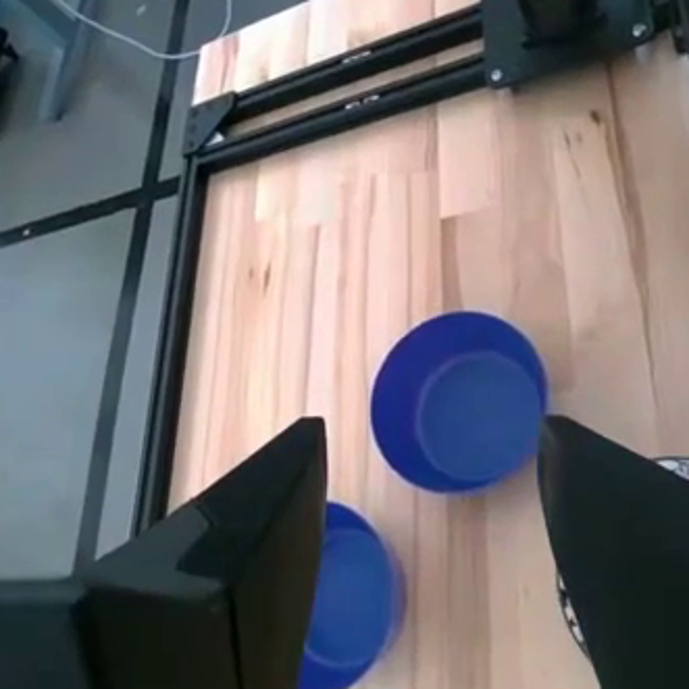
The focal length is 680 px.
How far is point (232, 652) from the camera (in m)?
0.059
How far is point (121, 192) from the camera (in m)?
2.192
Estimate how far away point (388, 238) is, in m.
0.553
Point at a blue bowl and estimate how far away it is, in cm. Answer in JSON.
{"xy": [461, 381], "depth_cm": 47.7}
